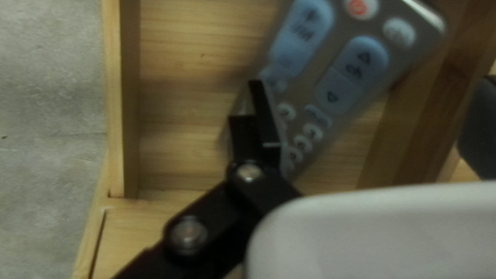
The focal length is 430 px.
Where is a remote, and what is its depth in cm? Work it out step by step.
Position in the image: (360, 25)
Edges: (281, 7), (370, 102)
Apparent span = √((370 - 281)² + (102 - 7)²) = 130 px
Actual span ≈ 4.8 cm
Distance from the camera = focal length · actual span / apparent span = 430 · 4.8 / 130 = 15.9 cm
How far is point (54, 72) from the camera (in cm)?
25.7
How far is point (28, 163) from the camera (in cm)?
29.8
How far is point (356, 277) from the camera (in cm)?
6.7
